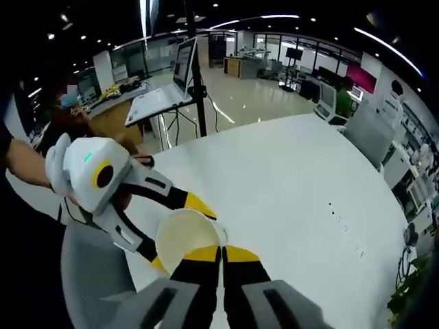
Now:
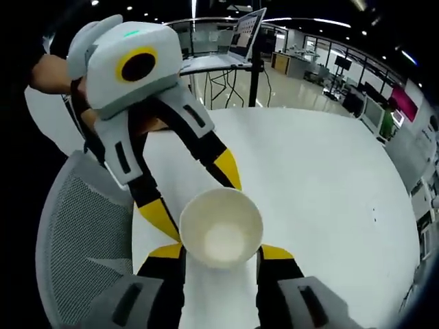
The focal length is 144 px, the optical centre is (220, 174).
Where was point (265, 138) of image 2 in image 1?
[213, 169]
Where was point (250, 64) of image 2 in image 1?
[190, 99]
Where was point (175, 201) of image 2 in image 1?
hidden
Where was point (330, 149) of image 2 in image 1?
[277, 159]
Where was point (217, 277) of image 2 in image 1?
hidden
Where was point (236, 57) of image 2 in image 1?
[178, 90]
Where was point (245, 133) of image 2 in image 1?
[196, 169]
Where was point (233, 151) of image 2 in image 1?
[188, 189]
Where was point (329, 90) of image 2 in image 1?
[284, 83]
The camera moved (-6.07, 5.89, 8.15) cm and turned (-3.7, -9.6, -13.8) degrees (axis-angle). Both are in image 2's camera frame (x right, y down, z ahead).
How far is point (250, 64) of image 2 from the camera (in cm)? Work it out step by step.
Same point in image 1: (190, 99)
Lens distortion: too large to triangulate
Depth by eye ≈ 37.9 cm
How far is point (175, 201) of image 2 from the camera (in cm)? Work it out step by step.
Same point in image 1: hidden, so can't triangulate
Depth by eye ≈ 26.4 cm
